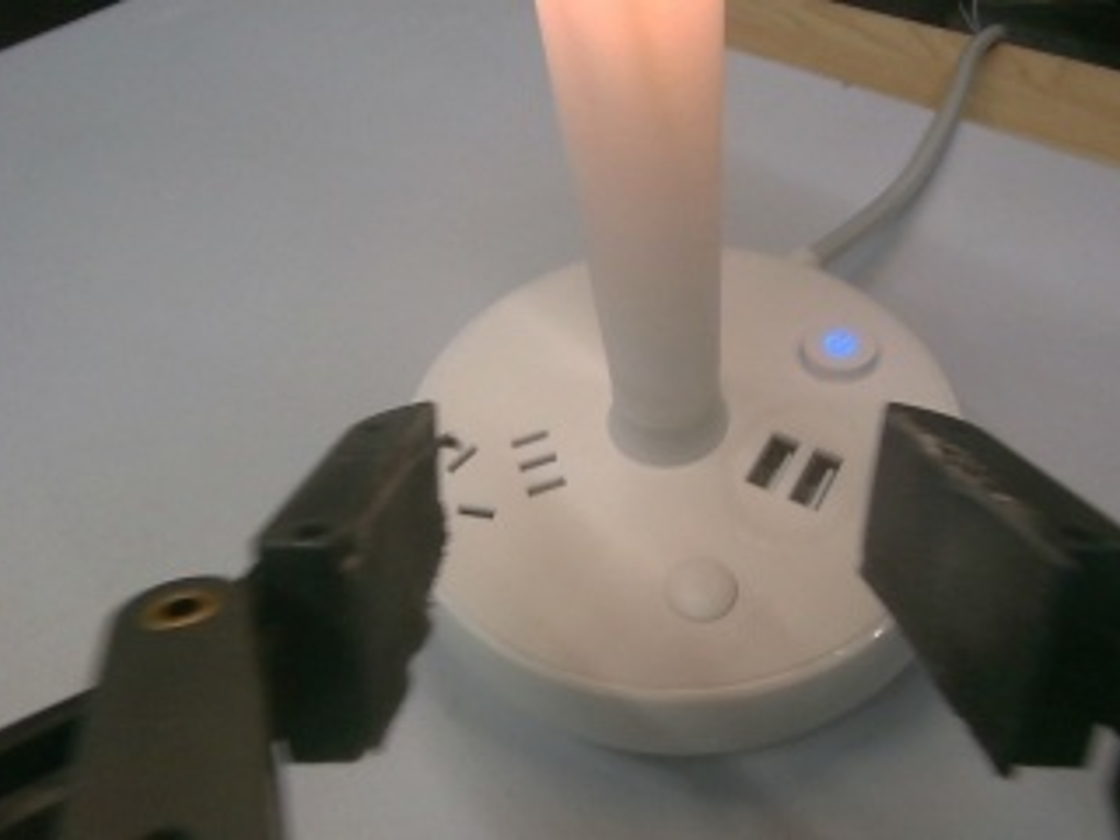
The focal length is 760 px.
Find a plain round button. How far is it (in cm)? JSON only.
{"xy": [701, 586], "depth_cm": 13.1}
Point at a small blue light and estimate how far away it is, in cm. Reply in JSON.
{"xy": [841, 341], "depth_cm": 16.1}
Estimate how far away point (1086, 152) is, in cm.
27.7
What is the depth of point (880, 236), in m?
0.229
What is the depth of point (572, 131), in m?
0.104
